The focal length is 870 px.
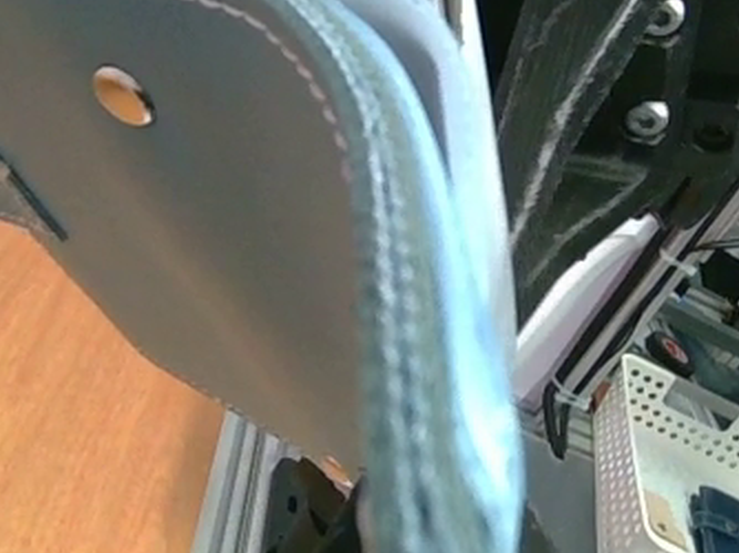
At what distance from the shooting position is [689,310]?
1315 millimetres

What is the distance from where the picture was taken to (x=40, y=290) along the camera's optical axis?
69.9cm

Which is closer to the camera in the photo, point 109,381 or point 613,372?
point 109,381

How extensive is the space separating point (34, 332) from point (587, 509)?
0.51m

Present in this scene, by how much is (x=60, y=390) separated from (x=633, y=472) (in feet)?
1.55

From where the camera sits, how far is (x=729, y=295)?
4.822 ft

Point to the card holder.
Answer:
[173,217]

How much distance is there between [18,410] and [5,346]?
2.37 inches

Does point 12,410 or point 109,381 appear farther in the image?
point 109,381

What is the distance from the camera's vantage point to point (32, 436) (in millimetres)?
588

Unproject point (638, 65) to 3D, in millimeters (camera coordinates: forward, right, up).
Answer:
(141, 45, 36)

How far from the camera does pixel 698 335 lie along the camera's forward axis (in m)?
1.32

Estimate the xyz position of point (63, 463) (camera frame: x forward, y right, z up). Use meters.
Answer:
(0.584, -0.197, -0.120)

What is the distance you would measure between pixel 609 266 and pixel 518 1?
2.253 ft

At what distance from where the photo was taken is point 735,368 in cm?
133.9

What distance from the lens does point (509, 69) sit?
0.12 metres

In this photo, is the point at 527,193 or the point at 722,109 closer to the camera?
the point at 527,193

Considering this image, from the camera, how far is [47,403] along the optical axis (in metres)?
0.61
